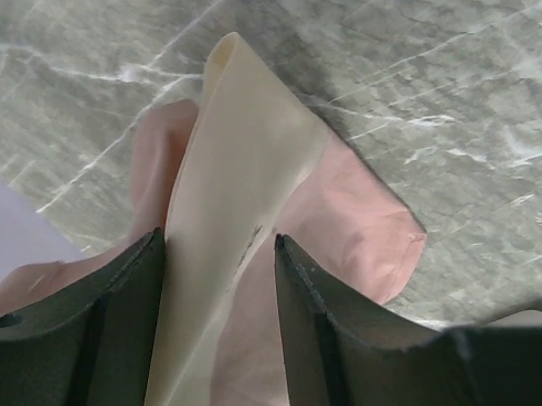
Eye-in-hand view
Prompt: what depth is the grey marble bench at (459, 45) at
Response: 206 mm.

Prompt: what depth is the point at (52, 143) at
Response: 395 mm.

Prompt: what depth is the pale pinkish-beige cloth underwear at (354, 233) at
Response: 287 mm.

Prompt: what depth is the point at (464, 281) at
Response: 285 mm.

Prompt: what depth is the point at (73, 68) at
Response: 324 mm.

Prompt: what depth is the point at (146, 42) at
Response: 280 mm.

